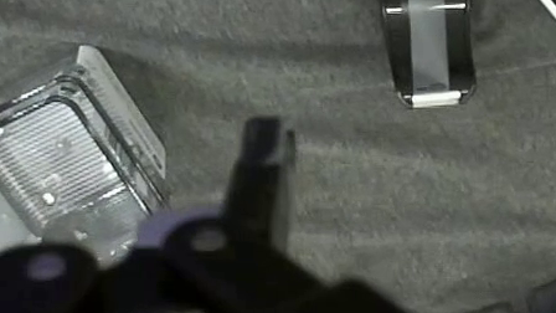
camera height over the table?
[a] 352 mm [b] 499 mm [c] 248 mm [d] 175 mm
b
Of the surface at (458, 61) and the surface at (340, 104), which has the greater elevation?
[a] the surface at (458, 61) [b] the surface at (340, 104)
a
